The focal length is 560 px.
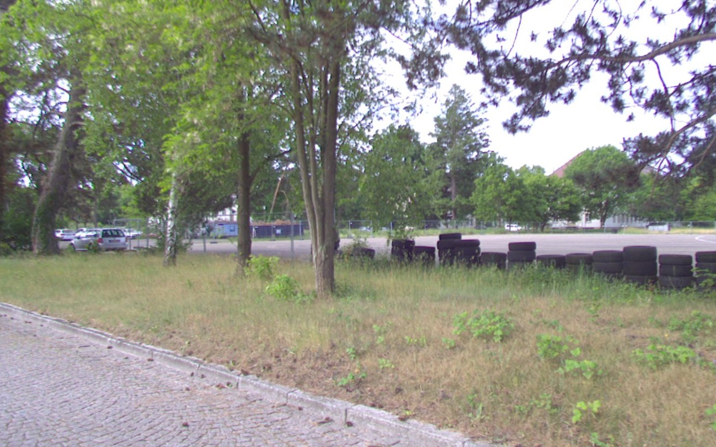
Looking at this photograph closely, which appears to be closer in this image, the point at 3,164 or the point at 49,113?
the point at 3,164

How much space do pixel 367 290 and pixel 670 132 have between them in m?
5.57

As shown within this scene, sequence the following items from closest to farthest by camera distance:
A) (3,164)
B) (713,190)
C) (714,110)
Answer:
1. (714,110)
2. (713,190)
3. (3,164)

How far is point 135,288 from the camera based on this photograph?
1203cm

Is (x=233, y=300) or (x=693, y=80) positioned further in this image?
(x=233, y=300)

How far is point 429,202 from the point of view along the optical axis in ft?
47.5

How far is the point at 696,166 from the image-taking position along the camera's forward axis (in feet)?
27.3

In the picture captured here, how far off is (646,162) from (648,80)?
1.29m

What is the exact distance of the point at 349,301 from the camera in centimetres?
850

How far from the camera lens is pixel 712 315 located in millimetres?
6507

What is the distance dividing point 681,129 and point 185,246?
72.1 ft

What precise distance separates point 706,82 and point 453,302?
4.95 m

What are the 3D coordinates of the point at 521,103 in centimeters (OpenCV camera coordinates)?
(275, -194, 922)

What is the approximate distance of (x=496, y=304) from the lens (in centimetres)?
839

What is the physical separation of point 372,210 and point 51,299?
6.80m

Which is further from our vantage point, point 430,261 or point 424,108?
point 430,261

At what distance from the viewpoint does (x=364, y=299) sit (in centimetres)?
924

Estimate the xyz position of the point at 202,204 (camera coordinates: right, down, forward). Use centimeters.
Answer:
(-604, -71, 2257)

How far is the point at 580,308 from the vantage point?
7.73 metres

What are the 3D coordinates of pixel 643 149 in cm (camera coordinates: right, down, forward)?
(457, -115, 865)

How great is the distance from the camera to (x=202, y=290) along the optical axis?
33.8 feet

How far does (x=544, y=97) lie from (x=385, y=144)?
334cm

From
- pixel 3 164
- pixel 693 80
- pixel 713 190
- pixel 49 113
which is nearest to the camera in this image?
pixel 693 80
